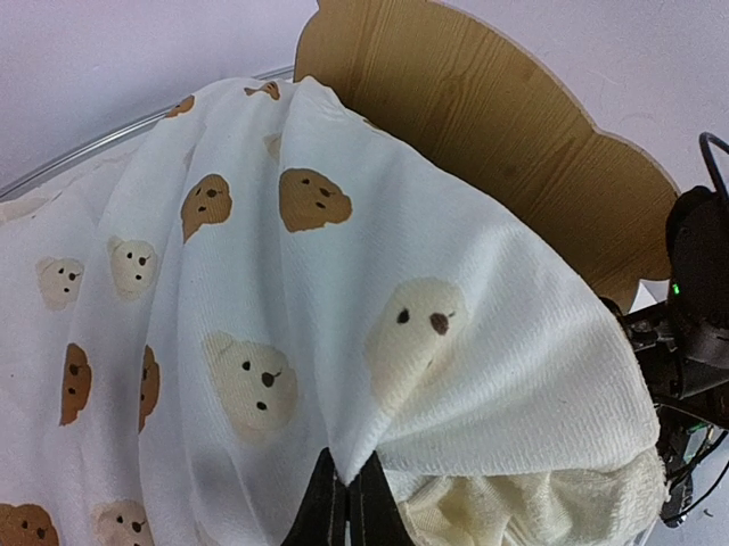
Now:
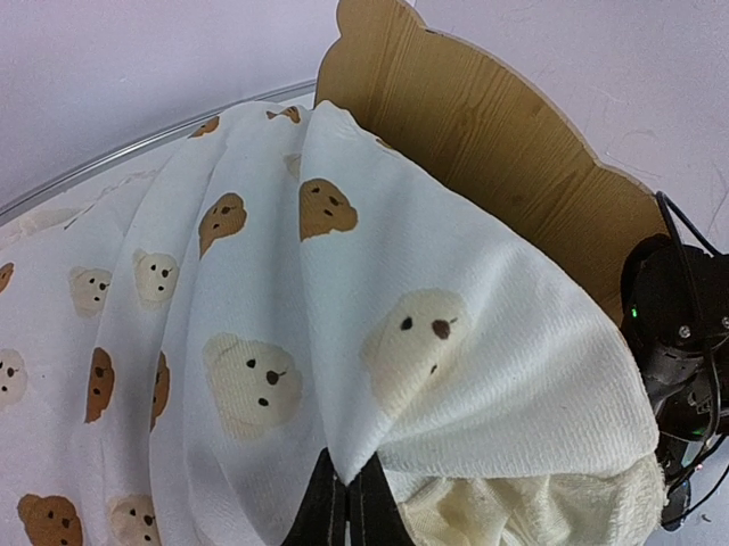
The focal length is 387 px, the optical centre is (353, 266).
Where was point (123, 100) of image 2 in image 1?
[96, 89]
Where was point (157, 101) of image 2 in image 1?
[132, 89]
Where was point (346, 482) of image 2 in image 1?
on the gripper
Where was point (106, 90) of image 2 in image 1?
[78, 79]
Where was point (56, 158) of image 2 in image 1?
[30, 153]
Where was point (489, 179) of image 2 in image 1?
[479, 150]
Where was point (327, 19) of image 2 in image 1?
out of view
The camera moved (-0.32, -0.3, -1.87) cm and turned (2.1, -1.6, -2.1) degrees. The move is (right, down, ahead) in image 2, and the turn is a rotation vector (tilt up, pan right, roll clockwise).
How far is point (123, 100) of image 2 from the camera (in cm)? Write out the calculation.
In image 1: (96, 89)
Lens distortion: too large to triangulate
Depth: about 41.8 cm
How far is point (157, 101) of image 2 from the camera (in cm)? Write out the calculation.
In image 1: (132, 89)
Lens distortion: too large to triangulate
Depth: about 45.6 cm
